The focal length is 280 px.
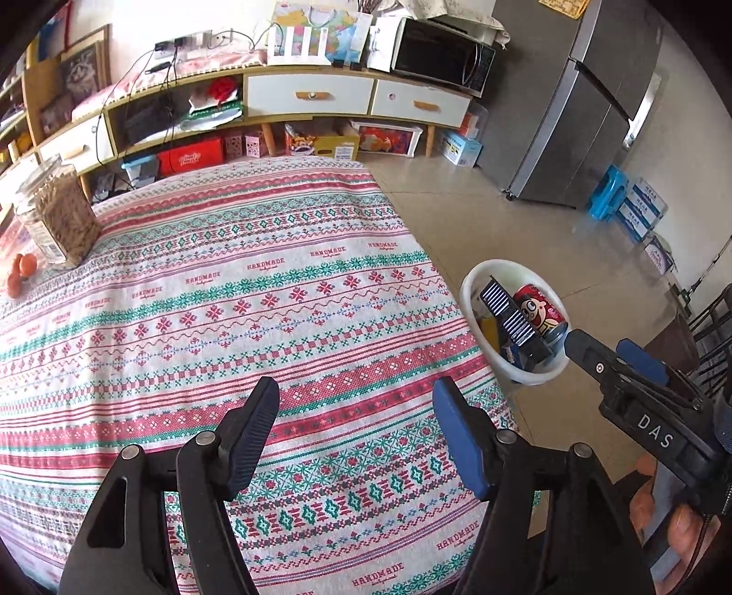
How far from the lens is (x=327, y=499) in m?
0.172

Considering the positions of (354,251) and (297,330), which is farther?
(354,251)

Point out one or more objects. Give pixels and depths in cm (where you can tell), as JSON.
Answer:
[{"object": "jar", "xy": [60, 215]}, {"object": "table", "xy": [206, 293], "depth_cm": 25.6}]

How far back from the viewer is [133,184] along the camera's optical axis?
0.697 meters

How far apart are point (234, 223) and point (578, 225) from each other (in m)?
1.891

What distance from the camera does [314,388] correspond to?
0.735ft

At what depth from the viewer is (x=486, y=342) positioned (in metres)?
0.285

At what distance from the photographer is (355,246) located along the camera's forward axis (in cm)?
32.3

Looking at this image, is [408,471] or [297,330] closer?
[408,471]

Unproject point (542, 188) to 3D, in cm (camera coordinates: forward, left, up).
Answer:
(111.5, -94.9, 62.0)

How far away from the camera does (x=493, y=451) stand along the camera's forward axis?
7.2 centimetres

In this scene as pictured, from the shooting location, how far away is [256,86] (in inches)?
27.79

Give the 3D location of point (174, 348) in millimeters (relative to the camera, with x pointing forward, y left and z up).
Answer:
(218, 170, -36)

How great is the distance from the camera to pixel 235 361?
0.737 ft

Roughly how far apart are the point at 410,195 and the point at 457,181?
36.2cm

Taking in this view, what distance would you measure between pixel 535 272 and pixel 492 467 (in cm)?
110.1

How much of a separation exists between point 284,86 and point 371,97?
345mm
